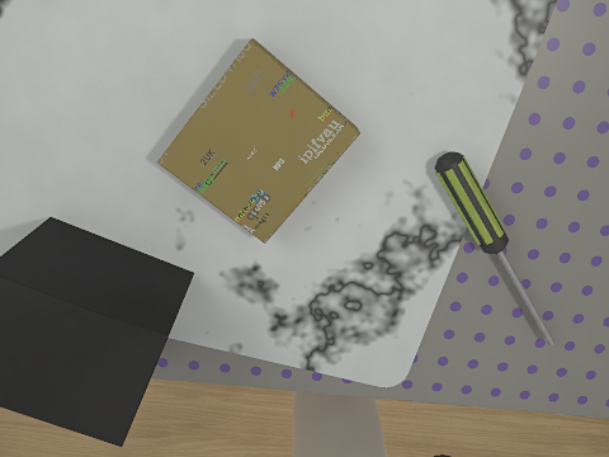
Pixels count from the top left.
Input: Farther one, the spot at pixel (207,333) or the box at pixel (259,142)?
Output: spot at pixel (207,333)
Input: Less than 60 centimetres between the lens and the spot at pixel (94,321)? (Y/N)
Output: Y.
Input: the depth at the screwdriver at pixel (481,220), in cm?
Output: 32.7
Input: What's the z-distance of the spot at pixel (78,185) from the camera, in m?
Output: 0.336
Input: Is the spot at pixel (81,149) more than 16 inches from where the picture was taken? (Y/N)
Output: N.
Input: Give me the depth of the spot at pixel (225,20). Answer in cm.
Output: 30.6
